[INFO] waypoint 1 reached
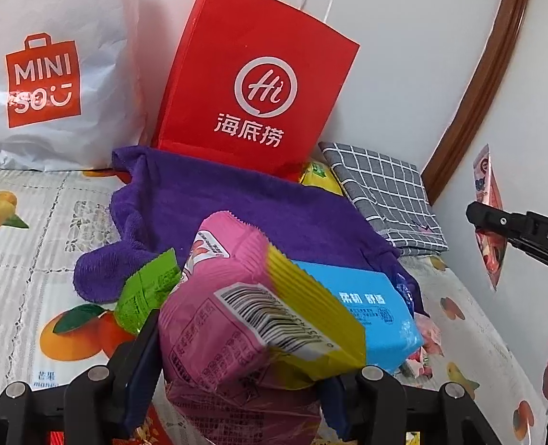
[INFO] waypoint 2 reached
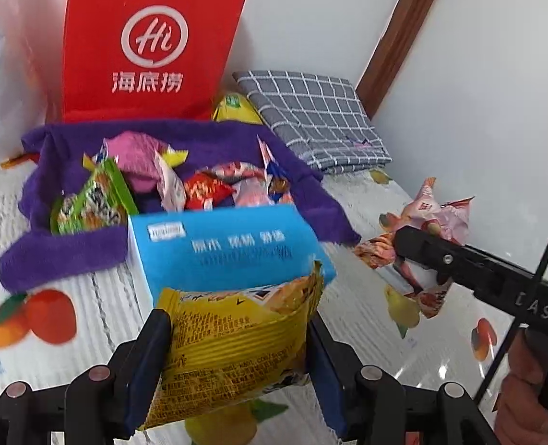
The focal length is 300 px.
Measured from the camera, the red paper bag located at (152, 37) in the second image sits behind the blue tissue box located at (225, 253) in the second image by 8.0 cm.
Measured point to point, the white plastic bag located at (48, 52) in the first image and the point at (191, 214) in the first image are 24.6 cm apart.
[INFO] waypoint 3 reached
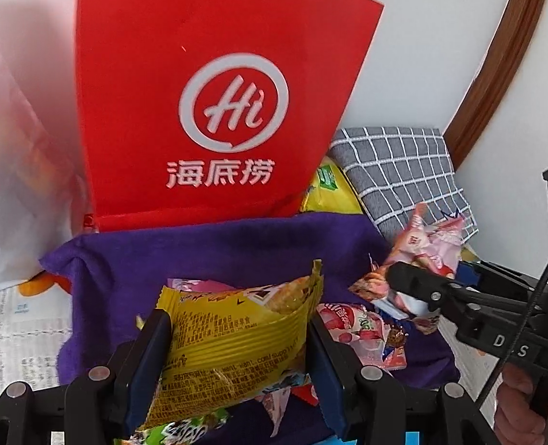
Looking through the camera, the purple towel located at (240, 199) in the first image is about 39.2 cm away.
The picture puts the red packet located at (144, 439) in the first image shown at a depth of 10.3 cm.
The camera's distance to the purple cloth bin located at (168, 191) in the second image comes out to 24.6 cm.
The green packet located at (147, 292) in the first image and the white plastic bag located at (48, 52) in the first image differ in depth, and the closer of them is the green packet.
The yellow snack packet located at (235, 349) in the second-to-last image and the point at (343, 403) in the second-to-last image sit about 4.1 cm from each other.
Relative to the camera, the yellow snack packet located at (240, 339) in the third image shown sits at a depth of 9.2 cm.
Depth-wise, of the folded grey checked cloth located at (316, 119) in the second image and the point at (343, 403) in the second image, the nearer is the point at (343, 403) in the second image.
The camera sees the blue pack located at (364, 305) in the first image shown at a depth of 21.2 cm.
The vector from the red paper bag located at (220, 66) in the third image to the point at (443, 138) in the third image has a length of 54.1 cm.
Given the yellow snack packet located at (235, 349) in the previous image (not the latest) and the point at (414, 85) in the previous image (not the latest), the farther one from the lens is the point at (414, 85) in the previous image (not the latest).
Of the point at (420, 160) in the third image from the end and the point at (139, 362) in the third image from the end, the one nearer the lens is the point at (139, 362) in the third image from the end.
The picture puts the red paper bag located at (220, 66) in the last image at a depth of 17.6 cm.
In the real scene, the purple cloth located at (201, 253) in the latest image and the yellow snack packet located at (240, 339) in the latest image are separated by 19.5 cm, point to point.
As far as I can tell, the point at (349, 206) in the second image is 44.4 cm from the camera.
